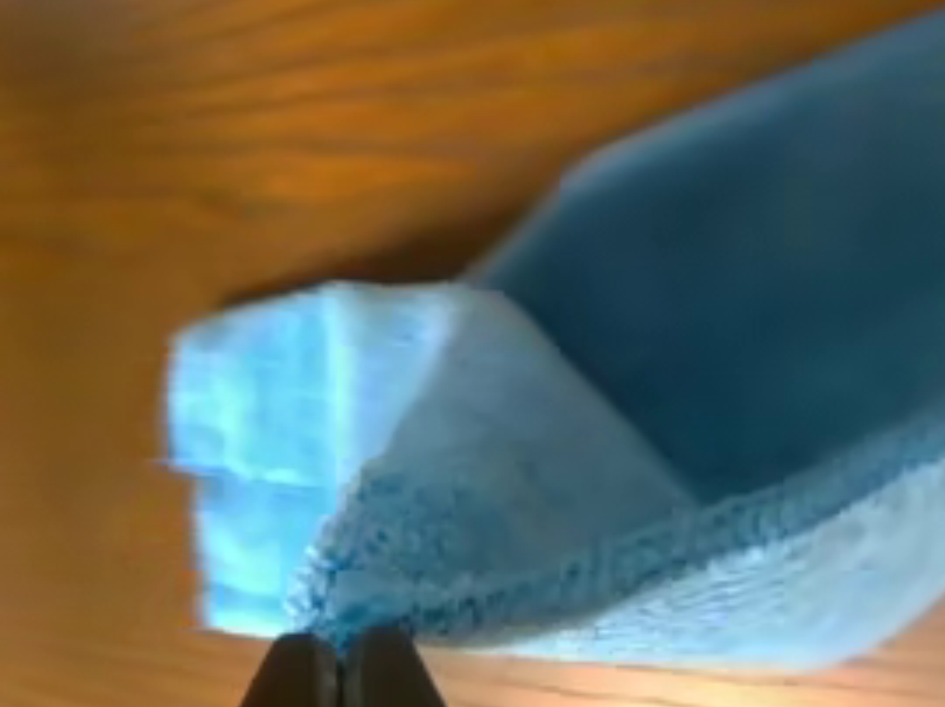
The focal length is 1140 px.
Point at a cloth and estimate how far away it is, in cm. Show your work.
Location: (796, 407)
Opposite edges: (705, 108), (913, 620)
Size in the image = √((913 - 705)² + (620 - 108)²) = 553 px
Actual size ≈ 12.8 cm
Distance from the camera = focal length · actual size / size in the image = 1140 · 12.8 / 553 = 26.4 cm
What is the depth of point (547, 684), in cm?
31.3
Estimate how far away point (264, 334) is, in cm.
34.9
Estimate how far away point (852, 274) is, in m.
0.248
